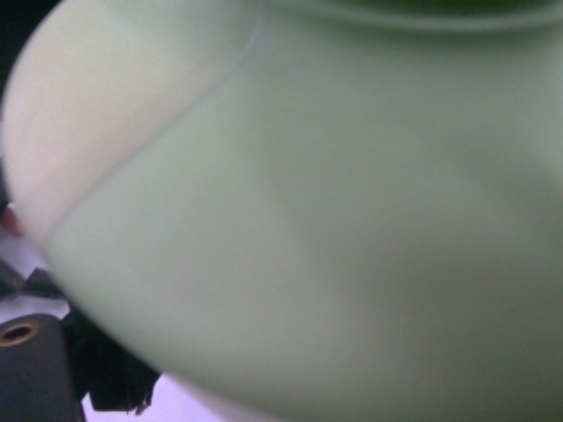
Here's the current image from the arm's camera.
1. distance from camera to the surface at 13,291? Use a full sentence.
The distance between the lens and the surface at 13,291 is 0.289 meters.
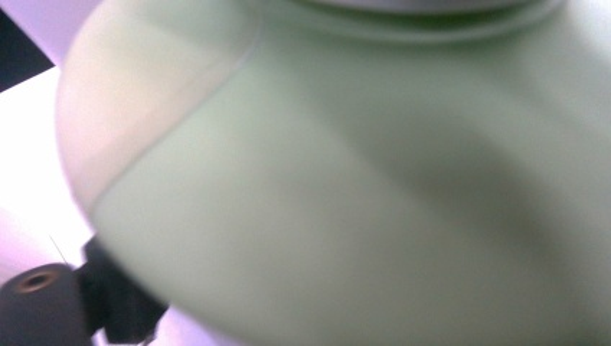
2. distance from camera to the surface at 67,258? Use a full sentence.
The distance between the lens and the surface at 67,258 is 0.215 meters.
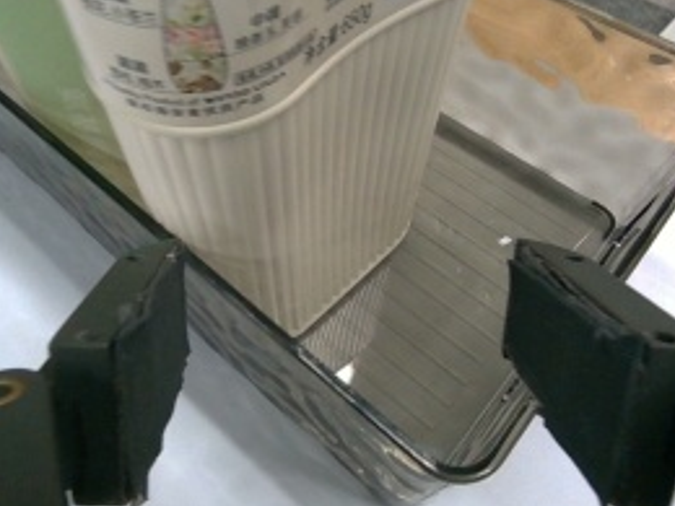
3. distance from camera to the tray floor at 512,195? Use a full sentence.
The distance between the lens and the tray floor at 512,195 is 0.243 meters.
